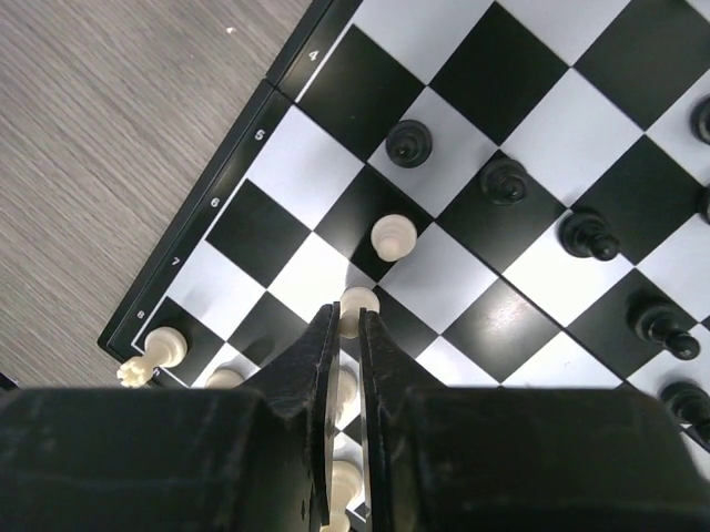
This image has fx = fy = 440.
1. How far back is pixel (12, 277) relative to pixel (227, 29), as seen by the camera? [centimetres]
4.9 centimeters
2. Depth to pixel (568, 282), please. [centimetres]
15.2 centimeters
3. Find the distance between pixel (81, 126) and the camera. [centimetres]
18.0 centimeters
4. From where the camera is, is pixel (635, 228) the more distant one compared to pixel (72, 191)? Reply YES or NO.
NO
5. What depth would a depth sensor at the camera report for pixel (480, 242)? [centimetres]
15.3 centimeters
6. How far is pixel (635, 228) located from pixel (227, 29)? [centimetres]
16.0 centimeters
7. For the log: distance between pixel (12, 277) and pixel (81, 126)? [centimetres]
8.7 centimeters
